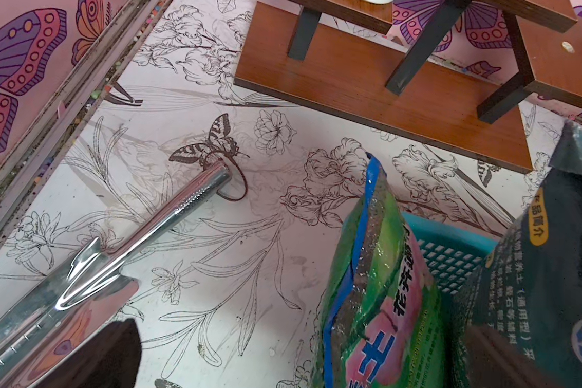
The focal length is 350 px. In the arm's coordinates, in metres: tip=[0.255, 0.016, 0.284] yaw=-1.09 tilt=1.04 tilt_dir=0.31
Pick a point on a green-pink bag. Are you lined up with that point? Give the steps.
Green-pink bag: pixel (379, 325)
Going straight down, the gripper lands at: (224, 365)
Error right in the picture ~ 0.072 m
Error up in the picture ~ 0.015 m
Picture right, in the arm's axes = (cos(yaw), sin(yaw)) = (cos(-1.09), sin(-1.09)) = (0.462, -0.887)
Picture up, in the arm's axes = (-sin(yaw), cos(yaw)) = (0.887, 0.462)
Move = error right * picture right + error up * picture up = 0.072 * (0.462, -0.887) + 0.015 * (0.887, 0.462) = (0.047, -0.057) m
New position = tip + move = (0.255, 0.016) + (0.047, -0.057) = (0.302, -0.041) m
Length of the move = sqrt(0.047**2 + (-0.057)**2) = 0.074 m
Lined up (within 0.02 m)? 0.074 >= 0.02, so no
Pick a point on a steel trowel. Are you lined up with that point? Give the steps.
Steel trowel: pixel (66, 289)
Going straight down, the gripper lands at: (224, 365)
Error right in the picture ~ -0.140 m
Error up in the picture ~ 0.052 m
Picture right, in the arm's axes = (cos(yaw), sin(yaw)) = (cos(-1.09), sin(-1.09)) = (0.462, -0.887)
Picture up, in the arm's axes = (-sin(yaw), cos(yaw)) = (0.887, 0.462)
Move = error right * picture right + error up * picture up = -0.140 * (0.462, -0.887) + 0.052 * (0.887, 0.462) = (-0.019, 0.148) m
New position = tip + move = (0.255, 0.016) + (-0.019, 0.148) = (0.236, 0.164) m
Length of the move = sqrt((-0.019)**2 + 0.148**2) = 0.149 m
Lined up (within 0.02 m)? 0.149 >= 0.02, so no
